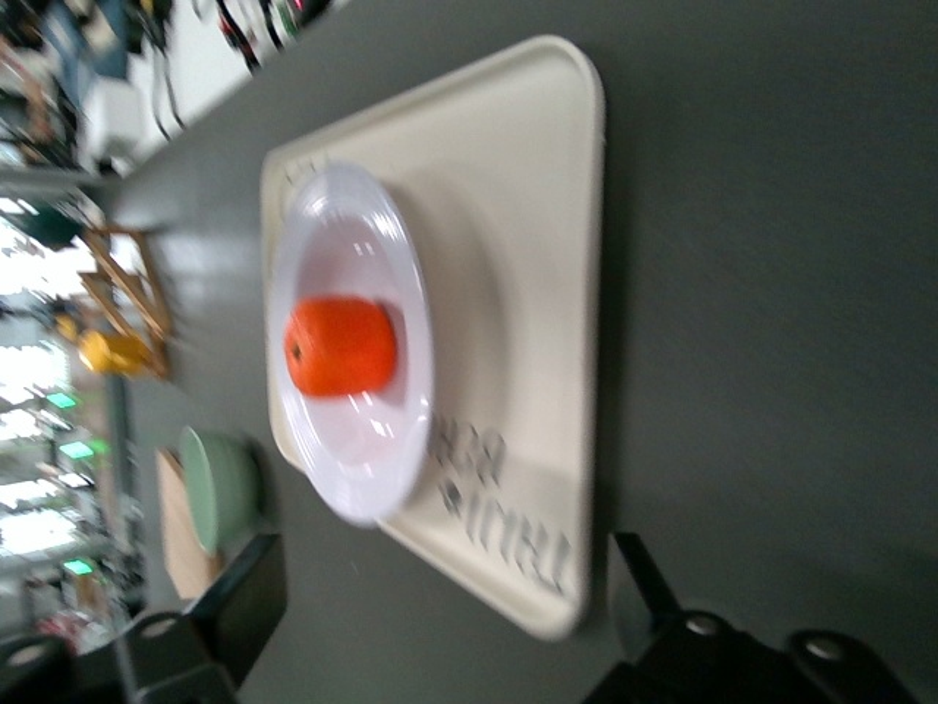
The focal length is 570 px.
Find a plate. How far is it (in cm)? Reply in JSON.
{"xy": [352, 439], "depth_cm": 39.9}
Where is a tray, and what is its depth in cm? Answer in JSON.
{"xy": [528, 294], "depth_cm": 26.8}
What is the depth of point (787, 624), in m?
0.189
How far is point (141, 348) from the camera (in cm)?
97.0
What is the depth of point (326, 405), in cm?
43.8
